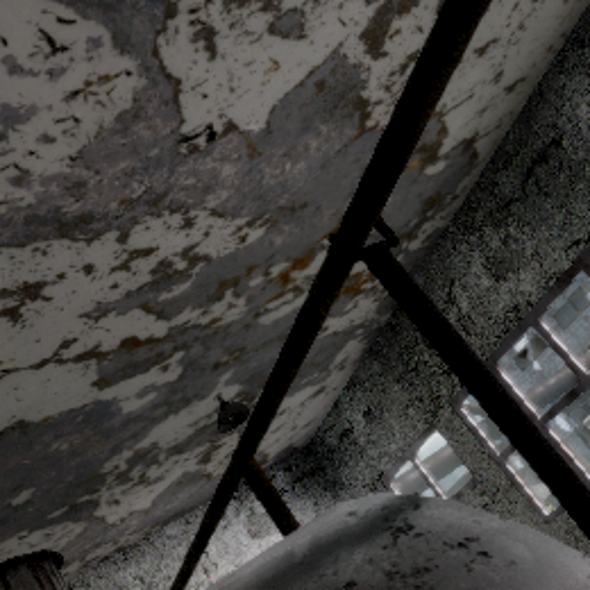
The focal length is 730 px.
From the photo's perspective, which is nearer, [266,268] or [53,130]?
[53,130]

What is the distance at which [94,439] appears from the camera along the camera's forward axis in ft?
30.7

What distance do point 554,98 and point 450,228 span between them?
2661mm

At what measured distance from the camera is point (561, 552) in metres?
2.04

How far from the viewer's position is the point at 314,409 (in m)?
14.6

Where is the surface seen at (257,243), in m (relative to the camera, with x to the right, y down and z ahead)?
(-0.38, -0.54, 7.87)

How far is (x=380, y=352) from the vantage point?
13323 mm

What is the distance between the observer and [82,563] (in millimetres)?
13400

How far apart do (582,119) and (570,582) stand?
303 inches

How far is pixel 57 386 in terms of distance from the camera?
7.76 meters

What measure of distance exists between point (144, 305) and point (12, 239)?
203 centimetres

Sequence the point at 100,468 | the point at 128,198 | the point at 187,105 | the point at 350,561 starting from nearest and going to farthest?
the point at 350,561
the point at 187,105
the point at 128,198
the point at 100,468

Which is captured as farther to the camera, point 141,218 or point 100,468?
point 100,468

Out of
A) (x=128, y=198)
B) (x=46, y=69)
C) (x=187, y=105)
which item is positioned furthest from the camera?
(x=128, y=198)

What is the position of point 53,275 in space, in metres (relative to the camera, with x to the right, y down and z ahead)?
(-1.99, -0.15, 6.25)

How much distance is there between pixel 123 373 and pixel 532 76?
5935 millimetres

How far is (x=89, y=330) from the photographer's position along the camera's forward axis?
725 centimetres

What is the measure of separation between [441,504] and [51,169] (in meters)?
3.94

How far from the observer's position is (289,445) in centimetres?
1577

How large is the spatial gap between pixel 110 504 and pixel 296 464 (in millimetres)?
5557

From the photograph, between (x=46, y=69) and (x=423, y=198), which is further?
(x=423, y=198)

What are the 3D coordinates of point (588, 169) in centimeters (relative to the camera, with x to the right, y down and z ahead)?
(360, -153, 866)

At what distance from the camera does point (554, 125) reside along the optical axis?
885 centimetres
